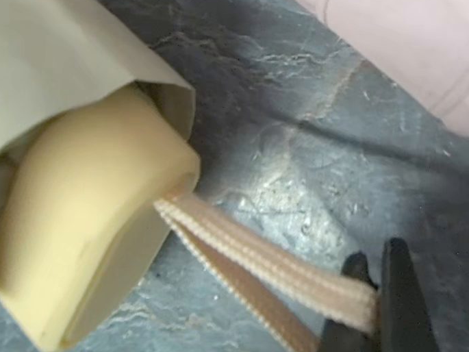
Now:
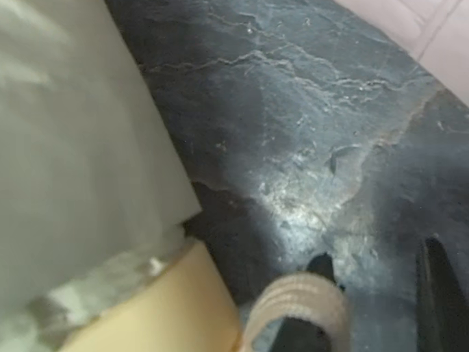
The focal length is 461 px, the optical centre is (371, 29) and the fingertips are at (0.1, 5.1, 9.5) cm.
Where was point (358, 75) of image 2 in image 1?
[282, 50]
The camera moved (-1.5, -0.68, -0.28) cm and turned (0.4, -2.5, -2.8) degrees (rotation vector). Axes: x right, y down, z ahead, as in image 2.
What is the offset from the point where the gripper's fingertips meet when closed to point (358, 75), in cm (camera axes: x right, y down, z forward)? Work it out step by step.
In image 1: (282, 50)
Lens distortion: small
Without the rotation = (282, 50) rotated by (-0.4, 2.5, 2.8) degrees = (302, 49)
Disparity in x = 302 - 358 = -56 px
Pixels from centre = 302 - 371 = -69 px
Depth = (focal length * move right - pixels from centre * move ahead) / disparity = (461 * (-1.5) - (-69) * (-0.28)) / (-56) = (-691.5 - 19.32) / (-56) = -710.82 / (-56) = 12.7 cm
Right of the camera = (x - centre x) * depth / focal length = (358 - 371) * 12.7 / 461 = -0.4 cm
Down from the camera = (y - centre y) * depth / focal length = (75 - 29) * 12.7 / 461 = 1.3 cm
From the fingertips = (right, down, depth) - fingertips = (-0.4, 1.3, 12.7) - (0.1, 5.1, 9.5) = (-0.5, -3.8, 3.2) cm
Would closing now pinch that exact spot? no
